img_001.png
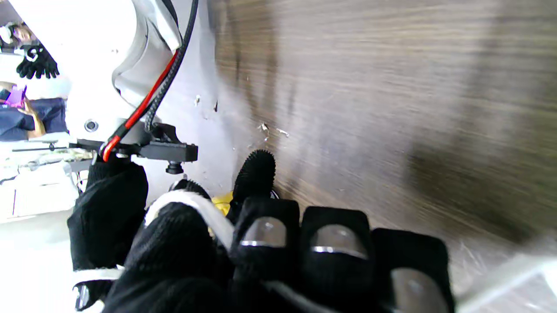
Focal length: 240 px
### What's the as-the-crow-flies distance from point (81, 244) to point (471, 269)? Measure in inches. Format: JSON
{"answer_in": 10.4}

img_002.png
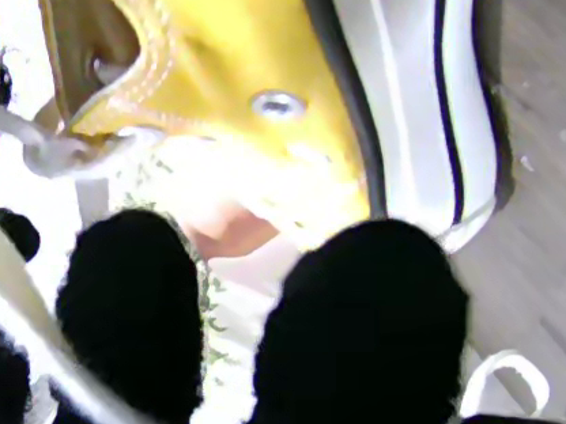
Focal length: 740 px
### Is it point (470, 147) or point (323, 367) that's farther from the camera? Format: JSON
{"answer": "point (470, 147)"}

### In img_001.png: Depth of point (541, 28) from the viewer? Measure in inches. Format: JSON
{"answer_in": 3.2}

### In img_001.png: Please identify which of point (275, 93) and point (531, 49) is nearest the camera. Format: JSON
{"answer": "point (531, 49)"}

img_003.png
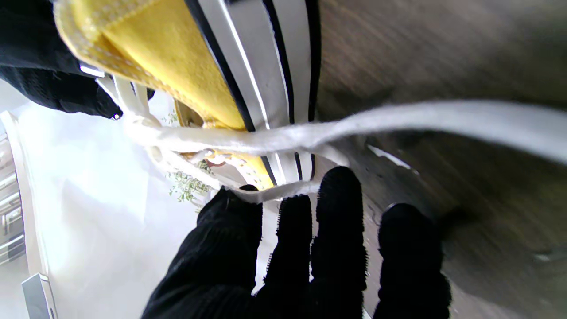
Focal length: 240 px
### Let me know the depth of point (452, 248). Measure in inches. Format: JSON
{"answer_in": 3.2}

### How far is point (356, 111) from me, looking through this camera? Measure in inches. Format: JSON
{"answer_in": 3.3}

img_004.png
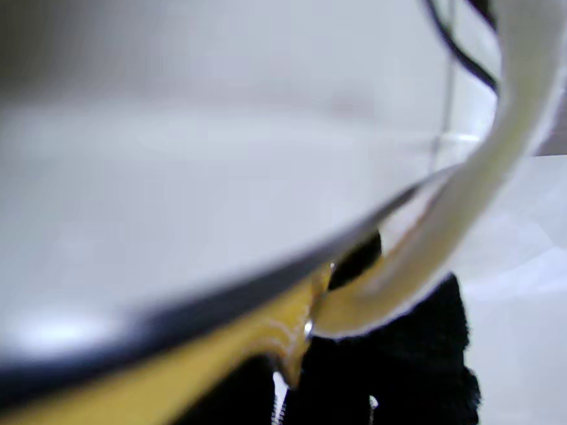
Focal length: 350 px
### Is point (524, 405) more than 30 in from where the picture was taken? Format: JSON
{"answer": false}

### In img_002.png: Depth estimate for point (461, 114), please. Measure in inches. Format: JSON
{"answer_in": 6.4}

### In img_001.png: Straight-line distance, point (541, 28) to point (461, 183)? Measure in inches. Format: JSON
{"answer_in": 2.5}

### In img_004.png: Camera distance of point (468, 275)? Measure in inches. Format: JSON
{"answer_in": 14.7}

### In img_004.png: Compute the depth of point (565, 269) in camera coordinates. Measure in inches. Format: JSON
{"answer_in": 13.2}

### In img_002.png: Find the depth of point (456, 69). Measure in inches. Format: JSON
{"answer_in": 5.9}

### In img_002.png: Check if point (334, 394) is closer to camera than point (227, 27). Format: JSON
{"answer": true}

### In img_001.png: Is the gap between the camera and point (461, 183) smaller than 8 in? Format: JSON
{"answer": true}

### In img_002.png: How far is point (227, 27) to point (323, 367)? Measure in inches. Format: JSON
{"answer_in": 1.9}

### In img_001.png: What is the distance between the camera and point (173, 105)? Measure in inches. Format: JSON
{"answer_in": 15.6}

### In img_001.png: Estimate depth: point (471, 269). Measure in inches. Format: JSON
{"answer_in": 4.3}

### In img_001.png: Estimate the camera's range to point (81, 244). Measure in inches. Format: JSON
{"answer_in": 7.6}

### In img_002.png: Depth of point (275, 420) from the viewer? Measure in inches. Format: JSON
{"answer_in": 2.9}

